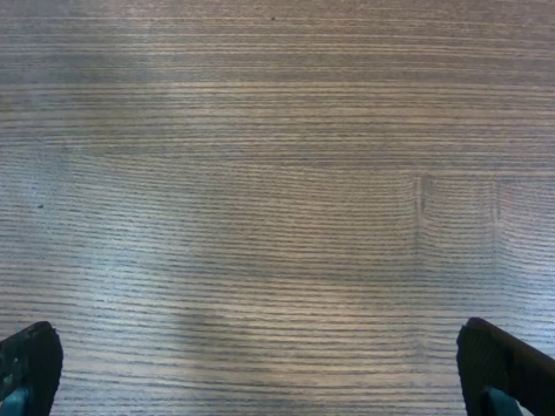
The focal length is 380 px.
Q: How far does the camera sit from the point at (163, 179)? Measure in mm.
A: Roughly 172 mm.
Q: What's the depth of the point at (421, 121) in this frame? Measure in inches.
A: About 7.4 in.
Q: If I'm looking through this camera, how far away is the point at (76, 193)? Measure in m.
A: Its depth is about 0.168 m.
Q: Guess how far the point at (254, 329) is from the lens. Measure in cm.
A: About 16.5 cm from the camera.
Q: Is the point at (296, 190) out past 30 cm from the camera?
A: No.
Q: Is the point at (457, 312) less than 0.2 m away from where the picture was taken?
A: Yes.
